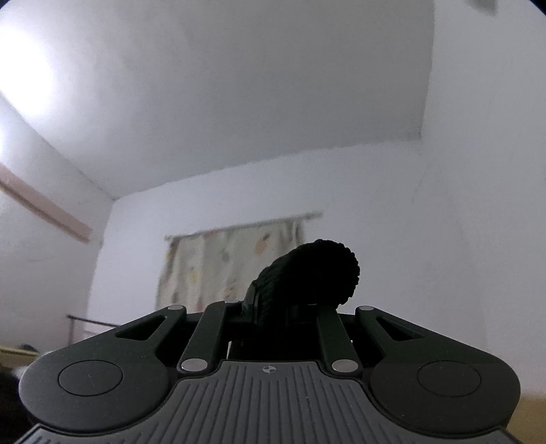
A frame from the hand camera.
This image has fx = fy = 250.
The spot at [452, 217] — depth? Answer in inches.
Estimated at 50.9 inches.
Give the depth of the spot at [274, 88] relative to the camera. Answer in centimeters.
I'd say 140.7 centimeters.
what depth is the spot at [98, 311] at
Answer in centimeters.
Depth: 177.0 centimeters.
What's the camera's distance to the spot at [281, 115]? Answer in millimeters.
I'd estimate 1597 millimeters.
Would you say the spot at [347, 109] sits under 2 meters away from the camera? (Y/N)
Y
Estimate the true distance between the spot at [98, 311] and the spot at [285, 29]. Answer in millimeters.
2454 millimeters
